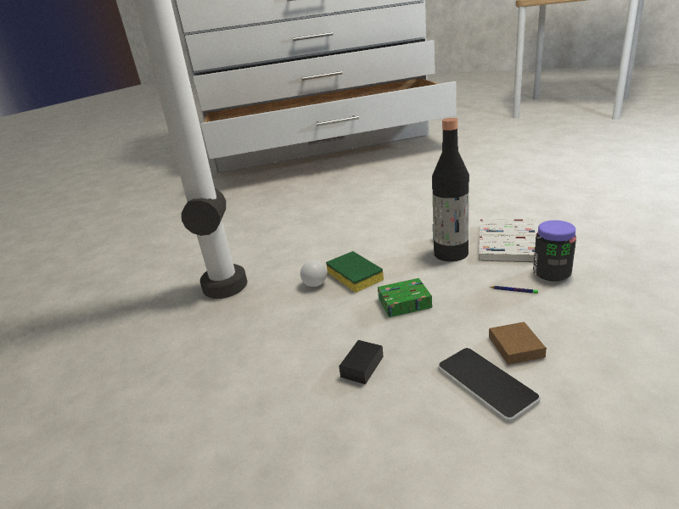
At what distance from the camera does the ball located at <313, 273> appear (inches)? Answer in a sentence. That's 38.6 in.
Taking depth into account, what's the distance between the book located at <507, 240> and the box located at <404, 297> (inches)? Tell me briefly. 12.7 in
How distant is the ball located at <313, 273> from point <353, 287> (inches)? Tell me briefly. ~3.4 in
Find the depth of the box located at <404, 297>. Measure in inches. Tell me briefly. Maybe 35.0 in.
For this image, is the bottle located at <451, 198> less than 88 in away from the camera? Yep.
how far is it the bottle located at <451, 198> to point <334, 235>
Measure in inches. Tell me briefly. approx 14.1 in
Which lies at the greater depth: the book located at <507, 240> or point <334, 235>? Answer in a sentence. Point <334, 235> sits farther back.
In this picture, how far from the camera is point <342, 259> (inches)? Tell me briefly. 41.4 in.
